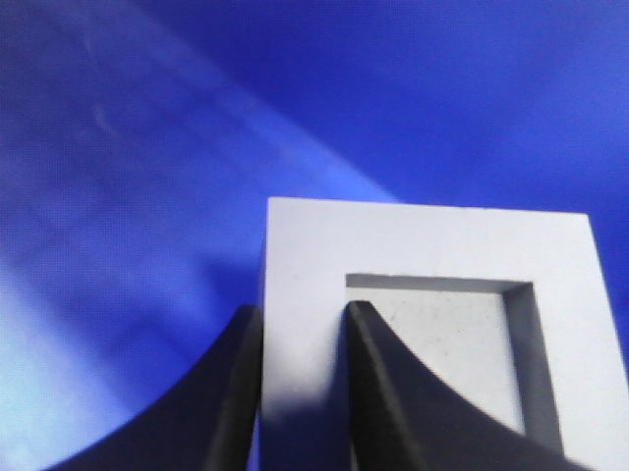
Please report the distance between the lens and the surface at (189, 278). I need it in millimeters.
264 mm
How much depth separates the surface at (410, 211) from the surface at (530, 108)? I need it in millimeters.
101 mm
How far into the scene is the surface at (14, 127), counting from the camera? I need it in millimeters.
294 mm
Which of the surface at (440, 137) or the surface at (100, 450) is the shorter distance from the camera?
the surface at (100, 450)
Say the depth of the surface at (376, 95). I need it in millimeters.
282 mm
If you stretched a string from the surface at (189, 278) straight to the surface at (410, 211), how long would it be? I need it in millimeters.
163 mm
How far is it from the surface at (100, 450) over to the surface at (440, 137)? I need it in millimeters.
246 mm
